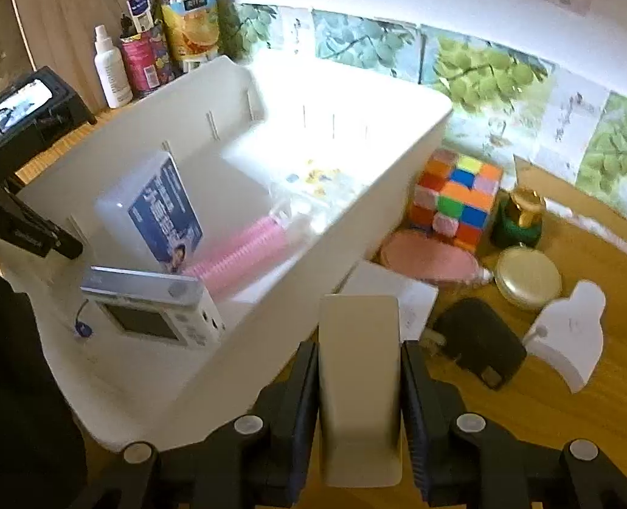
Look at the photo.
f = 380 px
Is the smooth white block at <358, 386> nearer the camera than the spot at pixel <453, 233>, or is it the reverse? -> That would be the smooth white block at <358, 386>.
Who's closer to the camera, the spot at pixel <109, 441> or the spot at pixel <620, 463>? -> It looks like the spot at pixel <109, 441> is nearer.
Which lies at a shorter distance from the camera: the spot at pixel <588, 377> or the spot at pixel <218, 218>? -> It looks like the spot at pixel <588, 377> is nearer.
Along the viewing direction, how far away is the spot at pixel <208, 266> (mm)? -> Roughly 257 millimeters from the viewpoint.
camera to the spot at pixel <147, 353> distance pls
Measure in mm. -> I'd estimate 241 millimeters.
